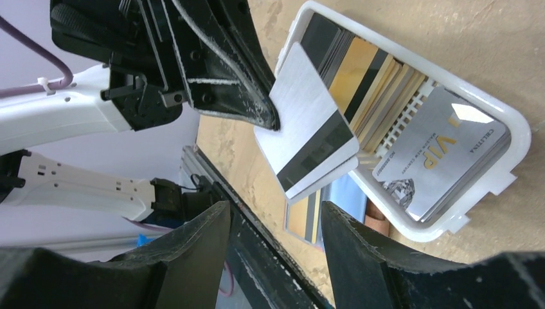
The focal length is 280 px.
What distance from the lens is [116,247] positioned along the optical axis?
792 mm

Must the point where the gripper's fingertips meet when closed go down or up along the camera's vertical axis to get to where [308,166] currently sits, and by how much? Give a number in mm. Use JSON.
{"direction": "up", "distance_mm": 22}

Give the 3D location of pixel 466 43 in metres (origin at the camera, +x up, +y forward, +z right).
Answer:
(0.088, 0.211, 0.144)

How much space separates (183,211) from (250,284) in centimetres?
19.7

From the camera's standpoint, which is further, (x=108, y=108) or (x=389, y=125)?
(x=108, y=108)

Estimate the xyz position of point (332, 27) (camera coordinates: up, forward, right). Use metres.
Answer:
(0.136, 0.288, 0.057)

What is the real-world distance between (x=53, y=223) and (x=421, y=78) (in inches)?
34.39

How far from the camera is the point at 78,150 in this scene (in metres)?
0.696

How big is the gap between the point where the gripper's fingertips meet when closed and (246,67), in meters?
0.079

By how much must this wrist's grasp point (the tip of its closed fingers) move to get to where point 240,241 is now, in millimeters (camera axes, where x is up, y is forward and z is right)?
(-123, 353, -65)

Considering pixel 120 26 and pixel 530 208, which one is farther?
pixel 120 26

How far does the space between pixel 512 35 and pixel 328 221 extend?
0.620 feet

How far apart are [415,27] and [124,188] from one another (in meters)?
0.469

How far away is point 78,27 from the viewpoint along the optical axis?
0.698ft

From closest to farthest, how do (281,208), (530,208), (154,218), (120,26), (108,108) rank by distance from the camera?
(530,208)
(120,26)
(108,108)
(281,208)
(154,218)

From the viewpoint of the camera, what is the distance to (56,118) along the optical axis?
0.940 ft

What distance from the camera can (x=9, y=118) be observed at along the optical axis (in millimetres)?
273

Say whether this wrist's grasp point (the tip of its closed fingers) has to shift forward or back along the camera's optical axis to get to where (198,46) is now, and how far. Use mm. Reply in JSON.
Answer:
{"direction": "forward", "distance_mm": 34}

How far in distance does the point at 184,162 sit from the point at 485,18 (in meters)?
0.771

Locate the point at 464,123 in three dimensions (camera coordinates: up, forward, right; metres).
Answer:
(0.023, 0.179, 0.121)

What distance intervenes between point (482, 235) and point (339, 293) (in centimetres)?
15.6

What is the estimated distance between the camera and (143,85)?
27.8cm

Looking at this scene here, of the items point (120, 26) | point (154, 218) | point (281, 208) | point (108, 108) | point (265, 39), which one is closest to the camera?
point (120, 26)

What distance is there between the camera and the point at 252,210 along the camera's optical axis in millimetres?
483

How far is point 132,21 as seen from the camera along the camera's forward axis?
224 mm

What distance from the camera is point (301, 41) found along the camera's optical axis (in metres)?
0.331

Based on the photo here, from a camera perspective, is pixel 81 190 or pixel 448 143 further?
pixel 81 190
